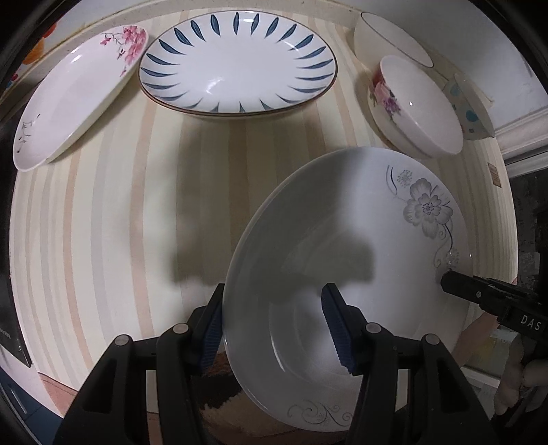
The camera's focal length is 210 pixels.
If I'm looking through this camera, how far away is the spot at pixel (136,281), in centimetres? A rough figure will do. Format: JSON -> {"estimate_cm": 12}
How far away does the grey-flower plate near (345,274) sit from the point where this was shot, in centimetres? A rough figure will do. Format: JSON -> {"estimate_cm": 14}
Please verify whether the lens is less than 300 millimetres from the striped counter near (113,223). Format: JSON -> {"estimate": true}
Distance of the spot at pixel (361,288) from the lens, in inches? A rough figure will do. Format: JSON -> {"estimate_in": 5}
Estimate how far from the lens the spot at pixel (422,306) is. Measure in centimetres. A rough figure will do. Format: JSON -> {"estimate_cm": 13}
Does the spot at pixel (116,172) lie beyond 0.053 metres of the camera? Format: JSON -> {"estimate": true}
